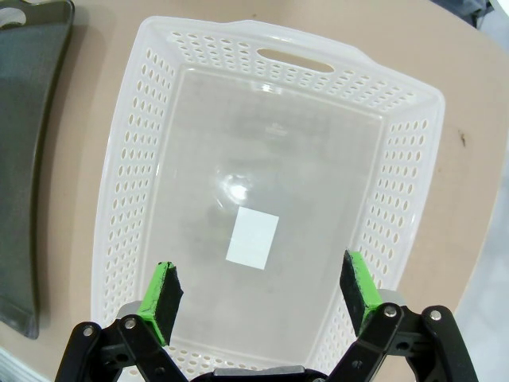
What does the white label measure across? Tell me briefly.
Somewhere near 3.6 cm.

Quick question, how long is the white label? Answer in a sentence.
It comes to about 5.1 cm.

